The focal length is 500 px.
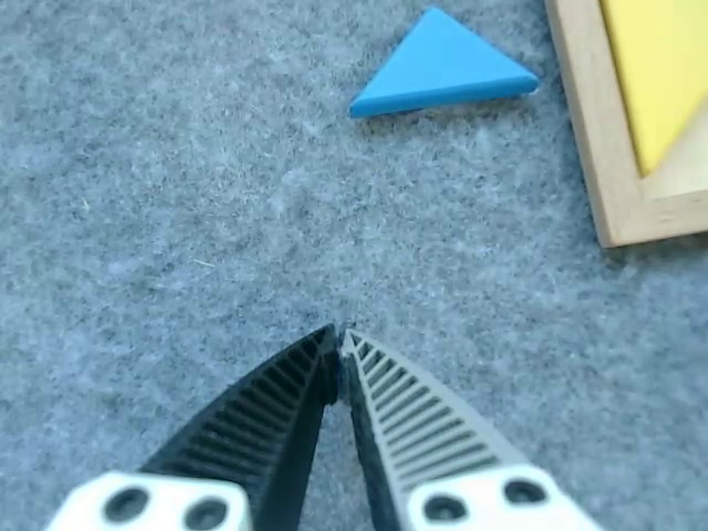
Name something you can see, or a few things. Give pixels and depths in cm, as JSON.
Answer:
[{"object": "blue triangle", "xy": [443, 69], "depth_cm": 12.6}]

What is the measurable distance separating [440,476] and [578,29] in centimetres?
10.9

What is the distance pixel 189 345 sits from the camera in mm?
137

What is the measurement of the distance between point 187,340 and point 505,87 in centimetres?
10.6

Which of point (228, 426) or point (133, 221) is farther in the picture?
point (133, 221)

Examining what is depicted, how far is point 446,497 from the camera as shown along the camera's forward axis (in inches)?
2.82

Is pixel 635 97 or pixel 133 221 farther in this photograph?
pixel 133 221

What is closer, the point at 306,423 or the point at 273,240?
the point at 306,423

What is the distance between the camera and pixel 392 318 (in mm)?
131

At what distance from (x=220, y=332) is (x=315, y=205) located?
0.043 meters

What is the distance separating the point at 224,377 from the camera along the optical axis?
13.5 centimetres

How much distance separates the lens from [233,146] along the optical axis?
139 mm

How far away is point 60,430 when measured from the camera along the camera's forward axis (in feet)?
0.459

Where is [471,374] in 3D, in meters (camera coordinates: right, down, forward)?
(0.030, 0.028, 0.128)

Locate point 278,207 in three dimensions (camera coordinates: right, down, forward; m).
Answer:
(-0.021, -0.016, 0.137)

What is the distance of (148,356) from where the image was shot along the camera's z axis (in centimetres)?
13.8

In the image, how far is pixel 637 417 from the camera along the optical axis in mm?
123
